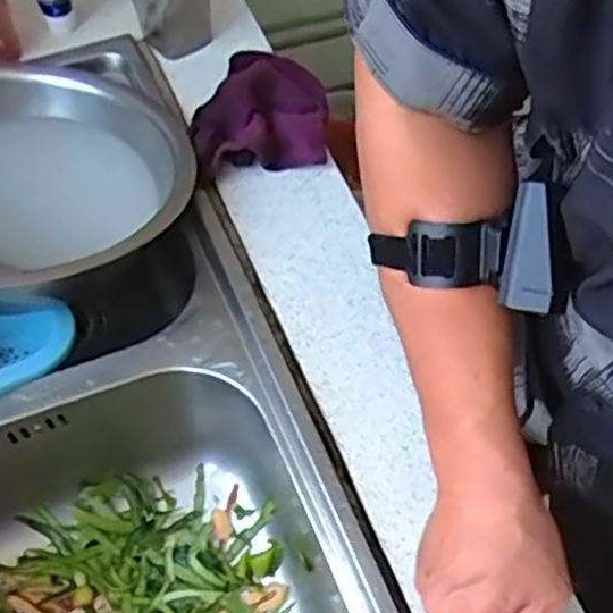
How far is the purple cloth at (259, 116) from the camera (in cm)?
71.8
